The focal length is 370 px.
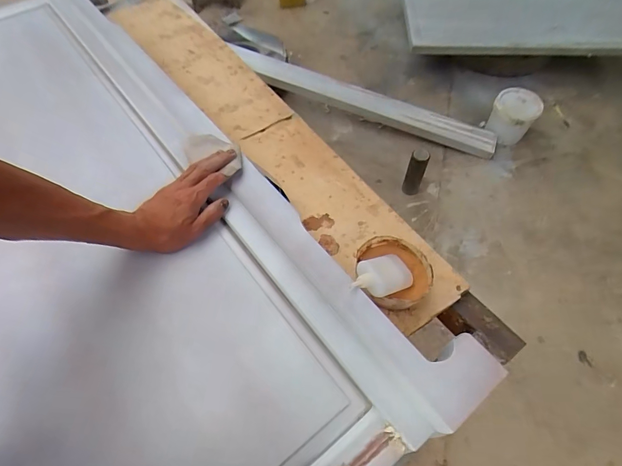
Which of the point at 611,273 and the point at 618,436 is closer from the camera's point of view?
the point at 618,436

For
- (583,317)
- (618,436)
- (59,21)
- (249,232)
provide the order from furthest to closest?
(583,317), (618,436), (59,21), (249,232)

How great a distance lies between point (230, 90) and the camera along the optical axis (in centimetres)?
72.7

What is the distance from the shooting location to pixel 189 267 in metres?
0.476

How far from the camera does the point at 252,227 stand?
1.646ft

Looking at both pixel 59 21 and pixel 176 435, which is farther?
pixel 59 21

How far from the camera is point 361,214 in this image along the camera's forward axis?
1.867 ft

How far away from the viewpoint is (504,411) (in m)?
1.090

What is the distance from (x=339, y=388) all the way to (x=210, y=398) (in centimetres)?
14.7

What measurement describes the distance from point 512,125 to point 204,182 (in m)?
1.380

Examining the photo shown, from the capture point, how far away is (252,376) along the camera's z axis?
1.364 ft

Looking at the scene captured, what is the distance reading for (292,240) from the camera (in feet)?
1.579

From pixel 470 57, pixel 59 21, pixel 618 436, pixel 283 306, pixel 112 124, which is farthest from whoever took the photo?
pixel 470 57

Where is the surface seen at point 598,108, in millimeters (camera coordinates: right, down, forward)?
(1248, -541, 1606)

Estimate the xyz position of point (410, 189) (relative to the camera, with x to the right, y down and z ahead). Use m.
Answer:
(0.393, -0.171, 1.460)

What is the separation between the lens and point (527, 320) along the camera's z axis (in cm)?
120.4

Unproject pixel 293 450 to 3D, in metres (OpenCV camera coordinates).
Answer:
(-0.017, 0.220, 0.373)

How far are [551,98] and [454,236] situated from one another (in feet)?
2.749

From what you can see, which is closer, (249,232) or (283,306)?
(283,306)

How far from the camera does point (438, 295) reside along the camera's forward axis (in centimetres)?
48.6

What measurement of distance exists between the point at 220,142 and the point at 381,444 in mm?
458

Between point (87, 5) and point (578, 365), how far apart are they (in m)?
1.625

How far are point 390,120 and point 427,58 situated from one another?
0.341 m
